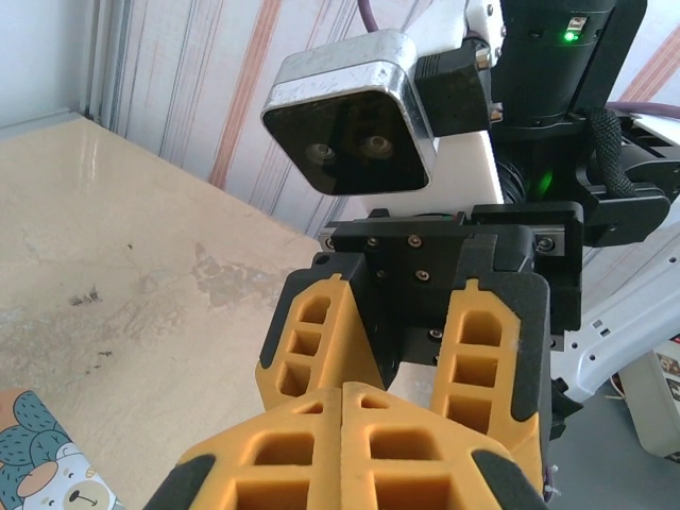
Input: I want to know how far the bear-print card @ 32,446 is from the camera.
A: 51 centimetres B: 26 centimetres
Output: B
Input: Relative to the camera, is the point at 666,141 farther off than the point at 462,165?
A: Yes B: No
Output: A
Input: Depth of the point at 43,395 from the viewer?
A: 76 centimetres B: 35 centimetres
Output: B
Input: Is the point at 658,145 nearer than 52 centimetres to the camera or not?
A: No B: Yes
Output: B
